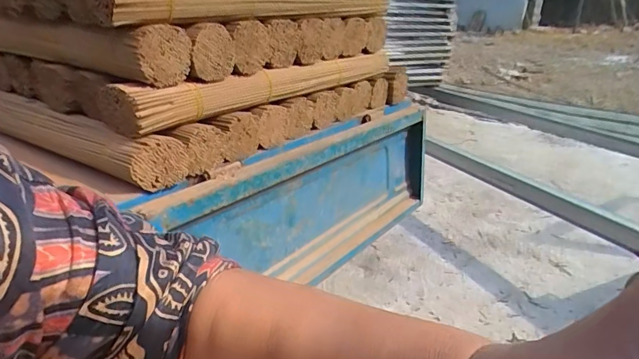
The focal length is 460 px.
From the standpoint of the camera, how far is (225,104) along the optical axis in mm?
660

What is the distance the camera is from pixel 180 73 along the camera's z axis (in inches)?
23.62

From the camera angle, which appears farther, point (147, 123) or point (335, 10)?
point (335, 10)

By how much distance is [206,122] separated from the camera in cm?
64.0

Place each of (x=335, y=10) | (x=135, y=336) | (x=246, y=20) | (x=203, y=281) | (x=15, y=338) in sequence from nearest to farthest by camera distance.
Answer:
(x=15, y=338), (x=135, y=336), (x=203, y=281), (x=246, y=20), (x=335, y=10)

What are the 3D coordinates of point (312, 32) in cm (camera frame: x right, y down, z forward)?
(-1.3, -26.1, 81.2)

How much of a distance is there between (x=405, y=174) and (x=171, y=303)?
97.7 centimetres

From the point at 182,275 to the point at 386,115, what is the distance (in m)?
0.89

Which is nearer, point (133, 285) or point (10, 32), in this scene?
point (133, 285)

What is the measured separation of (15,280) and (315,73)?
70.3 cm

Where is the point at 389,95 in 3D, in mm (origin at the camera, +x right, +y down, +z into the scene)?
(163, -196, 1065)

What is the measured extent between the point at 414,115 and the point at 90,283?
0.97m

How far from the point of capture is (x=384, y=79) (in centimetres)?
103.1

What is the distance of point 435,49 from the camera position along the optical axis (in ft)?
8.60

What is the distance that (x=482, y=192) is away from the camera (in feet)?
5.71

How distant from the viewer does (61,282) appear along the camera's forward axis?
19.8cm

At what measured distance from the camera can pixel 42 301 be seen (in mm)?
192

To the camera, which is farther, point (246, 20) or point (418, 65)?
point (418, 65)

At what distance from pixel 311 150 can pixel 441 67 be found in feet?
6.76

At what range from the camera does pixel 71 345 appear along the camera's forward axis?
204mm

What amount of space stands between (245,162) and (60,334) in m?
0.52

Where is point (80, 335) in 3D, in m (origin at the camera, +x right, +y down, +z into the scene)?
(-0.107, 0.070, 0.205)

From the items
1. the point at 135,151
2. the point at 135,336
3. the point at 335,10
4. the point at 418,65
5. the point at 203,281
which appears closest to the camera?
the point at 135,336
